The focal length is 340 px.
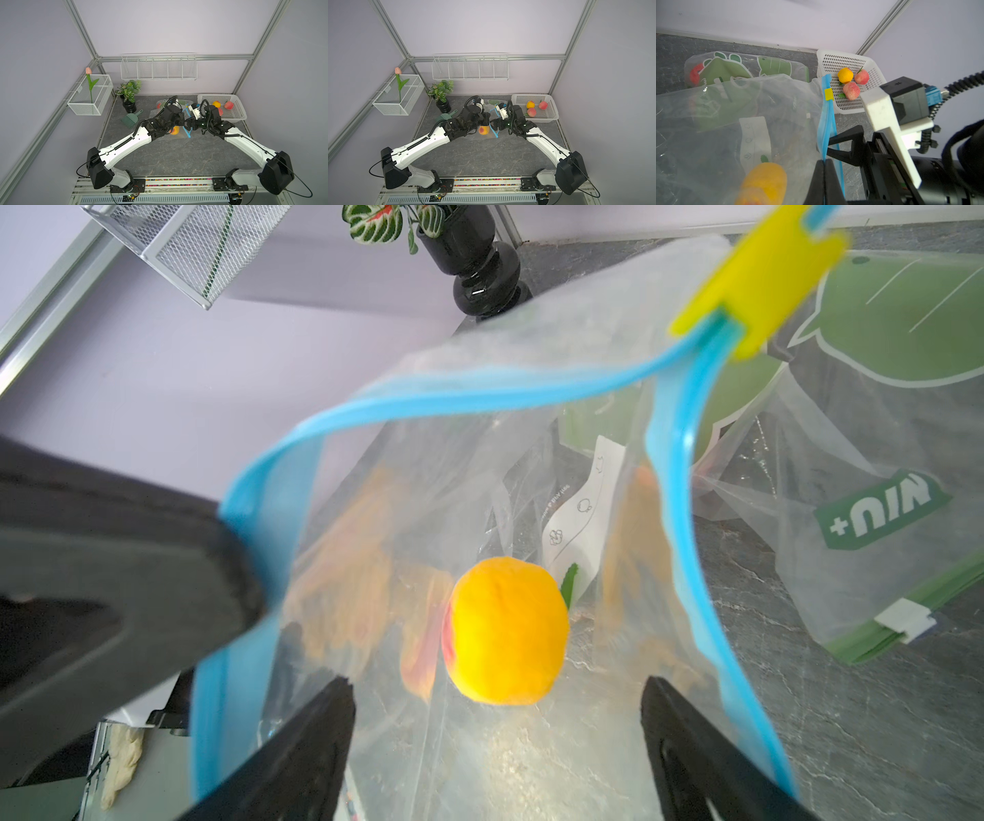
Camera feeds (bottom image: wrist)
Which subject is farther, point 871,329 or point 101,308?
point 101,308

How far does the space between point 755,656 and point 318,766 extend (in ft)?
0.882

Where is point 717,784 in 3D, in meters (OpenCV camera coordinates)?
(0.042, 0.049, 0.064)

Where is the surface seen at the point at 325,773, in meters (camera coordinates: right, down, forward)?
(-0.041, 0.060, 0.083)

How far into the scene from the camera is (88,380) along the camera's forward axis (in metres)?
0.445

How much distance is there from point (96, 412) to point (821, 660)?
80.6cm

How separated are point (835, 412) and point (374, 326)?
0.629m

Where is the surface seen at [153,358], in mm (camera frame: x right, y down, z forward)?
(-468, -185, 471)

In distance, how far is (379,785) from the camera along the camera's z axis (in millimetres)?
340

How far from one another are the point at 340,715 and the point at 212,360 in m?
0.614

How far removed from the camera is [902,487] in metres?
0.169

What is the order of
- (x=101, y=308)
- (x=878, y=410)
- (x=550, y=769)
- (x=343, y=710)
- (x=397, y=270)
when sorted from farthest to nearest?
1. (x=397, y=270)
2. (x=101, y=308)
3. (x=550, y=769)
4. (x=878, y=410)
5. (x=343, y=710)

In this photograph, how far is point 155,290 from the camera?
448 mm

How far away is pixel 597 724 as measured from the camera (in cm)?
26.5

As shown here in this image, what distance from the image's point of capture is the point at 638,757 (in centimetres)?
24.3

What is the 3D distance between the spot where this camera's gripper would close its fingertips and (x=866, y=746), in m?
0.241

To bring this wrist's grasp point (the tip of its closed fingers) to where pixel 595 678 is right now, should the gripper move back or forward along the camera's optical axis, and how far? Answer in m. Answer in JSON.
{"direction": "forward", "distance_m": 0.184}

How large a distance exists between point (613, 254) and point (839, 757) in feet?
1.844

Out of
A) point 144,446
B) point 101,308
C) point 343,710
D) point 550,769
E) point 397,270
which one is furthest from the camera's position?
point 397,270

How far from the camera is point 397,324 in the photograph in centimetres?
62.8

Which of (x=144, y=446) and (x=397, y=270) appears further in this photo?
(x=397, y=270)

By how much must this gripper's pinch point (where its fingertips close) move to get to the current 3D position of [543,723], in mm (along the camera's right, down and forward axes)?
(40, 118, 191)

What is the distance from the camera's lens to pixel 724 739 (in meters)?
0.072

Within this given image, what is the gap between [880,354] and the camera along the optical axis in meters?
0.194

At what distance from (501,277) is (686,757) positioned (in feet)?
1.674

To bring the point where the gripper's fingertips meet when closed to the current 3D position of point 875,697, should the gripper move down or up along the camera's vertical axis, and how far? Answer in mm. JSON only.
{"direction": "down", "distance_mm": 53}

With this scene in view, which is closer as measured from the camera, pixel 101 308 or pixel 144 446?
pixel 101 308
